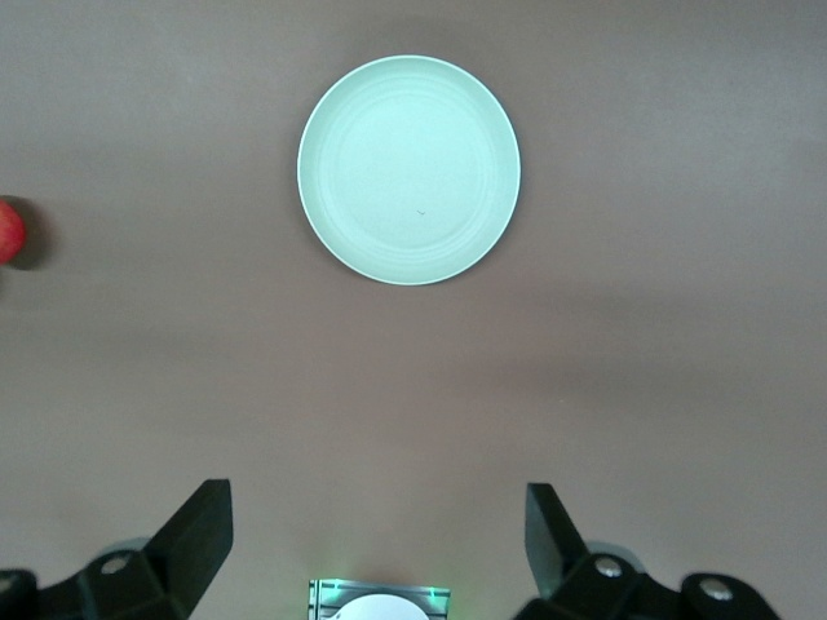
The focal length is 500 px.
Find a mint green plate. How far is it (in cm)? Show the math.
Location: (408, 154)
Edge pixels: (329, 90), (489, 250)
Size in pixels = √((489 - 329)² + (250 - 90)²) = 226 px
Physical size ≈ 22.8 cm
Distance = focal length · physical size / size in pixels = 500 · 22.8 / 226 = 50.4 cm
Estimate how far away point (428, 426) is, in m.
0.610
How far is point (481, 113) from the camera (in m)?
0.500
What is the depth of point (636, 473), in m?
0.626
